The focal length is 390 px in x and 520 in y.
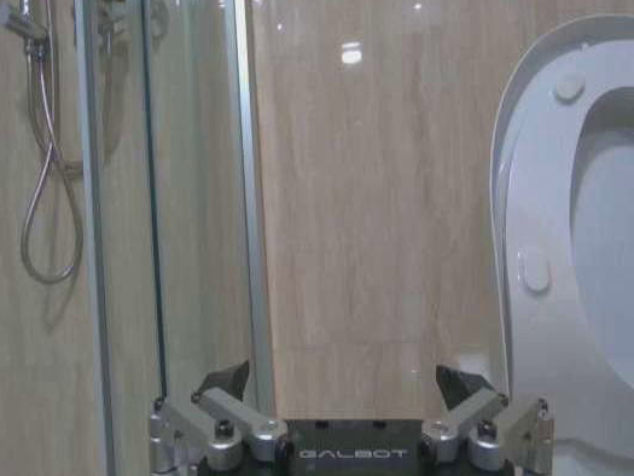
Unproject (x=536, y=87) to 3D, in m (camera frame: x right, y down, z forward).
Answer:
(0.322, -0.165, 0.571)

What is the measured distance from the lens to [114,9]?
511 millimetres

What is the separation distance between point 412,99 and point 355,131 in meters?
0.14

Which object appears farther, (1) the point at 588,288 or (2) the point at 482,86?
(2) the point at 482,86

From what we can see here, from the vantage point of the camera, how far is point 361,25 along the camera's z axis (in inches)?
34.99

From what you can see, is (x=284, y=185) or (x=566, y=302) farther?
(x=284, y=185)

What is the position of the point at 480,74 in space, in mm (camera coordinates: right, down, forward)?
(353, -266, 851)

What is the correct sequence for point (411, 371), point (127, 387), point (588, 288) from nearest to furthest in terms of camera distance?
point (127, 387) → point (588, 288) → point (411, 371)

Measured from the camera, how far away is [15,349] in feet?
3.13

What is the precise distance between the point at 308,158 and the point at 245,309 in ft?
0.94

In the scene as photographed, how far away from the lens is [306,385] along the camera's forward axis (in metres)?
0.86

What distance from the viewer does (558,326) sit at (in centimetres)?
46.9

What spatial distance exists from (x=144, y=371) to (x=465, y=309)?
0.64 metres

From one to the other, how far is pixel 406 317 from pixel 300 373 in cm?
25.0

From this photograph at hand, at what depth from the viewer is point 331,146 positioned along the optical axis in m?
0.89

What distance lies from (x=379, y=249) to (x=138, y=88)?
1.738 ft

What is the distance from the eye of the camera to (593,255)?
53.7cm

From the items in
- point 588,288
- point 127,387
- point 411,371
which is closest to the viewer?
point 127,387

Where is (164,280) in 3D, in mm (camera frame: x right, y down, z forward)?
(-196, 42, 511)

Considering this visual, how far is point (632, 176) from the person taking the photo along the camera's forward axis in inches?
21.62

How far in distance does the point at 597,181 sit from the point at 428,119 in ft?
1.23

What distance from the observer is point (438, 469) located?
0.378 feet
